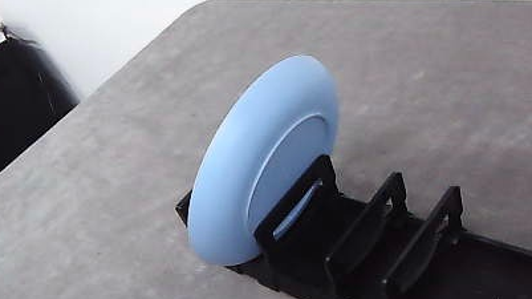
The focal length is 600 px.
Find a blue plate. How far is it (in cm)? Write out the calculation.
Location: (279, 126)
Edges: (195, 251), (325, 68)
Size in pixels = √((325 − 195)² + (251 − 68)²) = 224 px
True size ≈ 18.6 cm
Depth = focal length × true size ÷ size in pixels = 600 × 18.6 ÷ 224 = 49.8 cm
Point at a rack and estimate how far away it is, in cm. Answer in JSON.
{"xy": [397, 275], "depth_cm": 44.4}
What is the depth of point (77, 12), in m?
1.498
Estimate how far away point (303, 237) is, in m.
0.567
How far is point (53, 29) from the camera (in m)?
1.664
